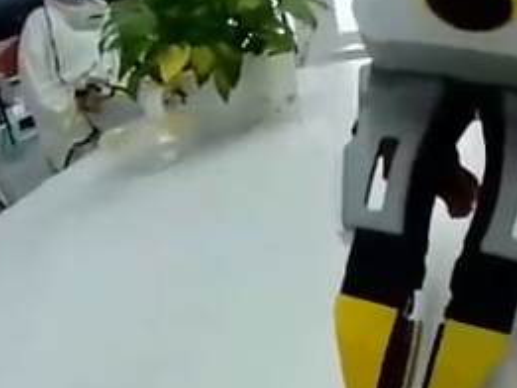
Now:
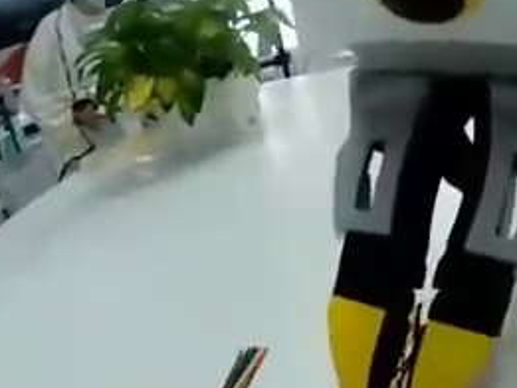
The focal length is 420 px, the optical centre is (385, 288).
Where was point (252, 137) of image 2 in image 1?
[288, 116]
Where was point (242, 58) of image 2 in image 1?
[276, 35]
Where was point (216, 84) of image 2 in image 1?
[253, 59]
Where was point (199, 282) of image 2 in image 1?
[290, 255]
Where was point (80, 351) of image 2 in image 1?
[141, 339]
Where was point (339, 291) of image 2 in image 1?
moved
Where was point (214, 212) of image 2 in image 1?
[277, 186]
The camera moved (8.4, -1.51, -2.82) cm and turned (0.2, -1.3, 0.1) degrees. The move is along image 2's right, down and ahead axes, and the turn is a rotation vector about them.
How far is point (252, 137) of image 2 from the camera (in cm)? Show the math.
In image 1: (288, 116)
Lens distortion: too large to triangulate
Estimated depth ≈ 67.7 cm
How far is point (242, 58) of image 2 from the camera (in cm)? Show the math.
In image 1: (276, 35)
Lens distortion: too large to triangulate
Estimated depth ≈ 62.0 cm
